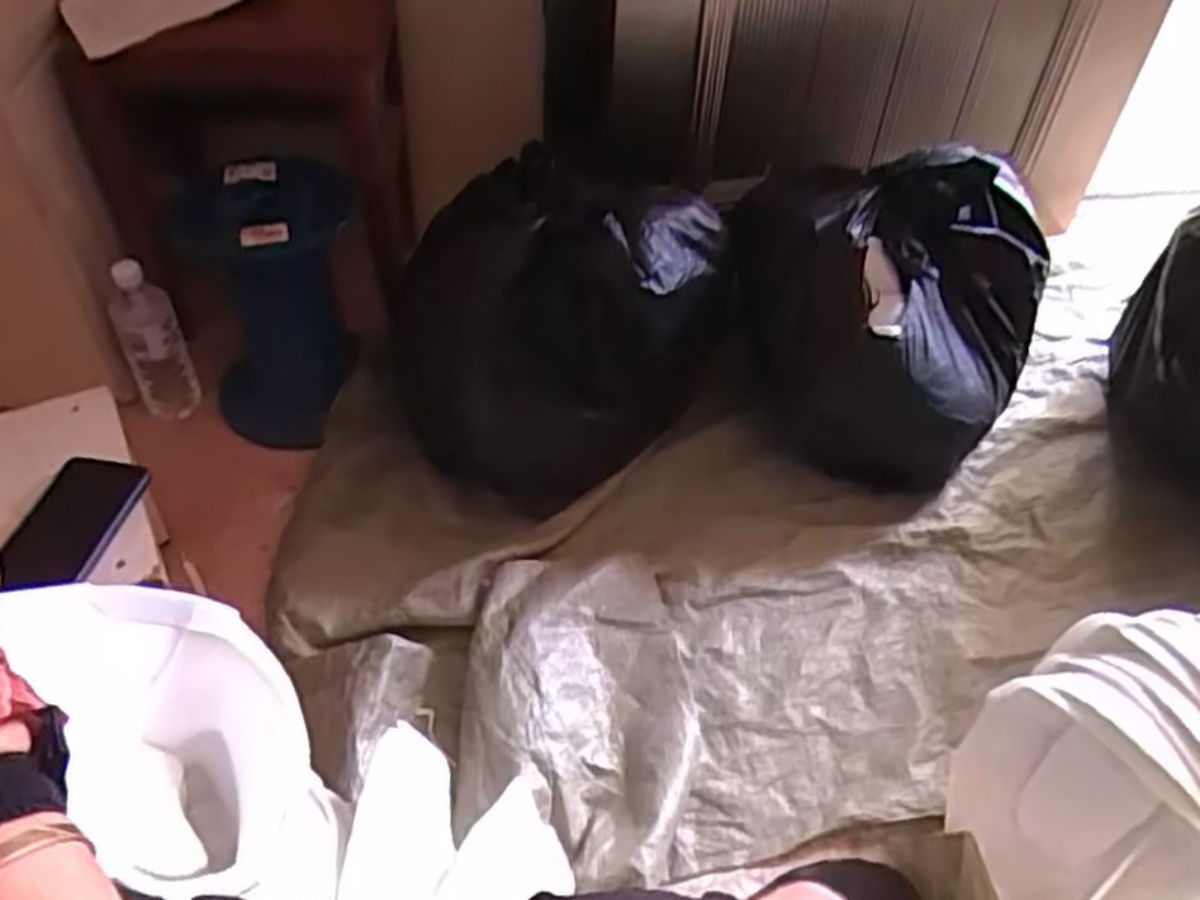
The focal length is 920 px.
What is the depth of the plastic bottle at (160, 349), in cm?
108.5
